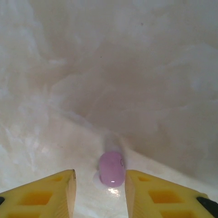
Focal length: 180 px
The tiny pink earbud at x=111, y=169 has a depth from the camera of 10.4 cm.
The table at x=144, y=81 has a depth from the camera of 10.4 cm.
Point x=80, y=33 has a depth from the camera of 11.5 cm.
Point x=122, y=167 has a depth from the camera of 10.6 cm.
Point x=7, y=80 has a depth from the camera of 14.3 cm.
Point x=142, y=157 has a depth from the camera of 10.9 cm.
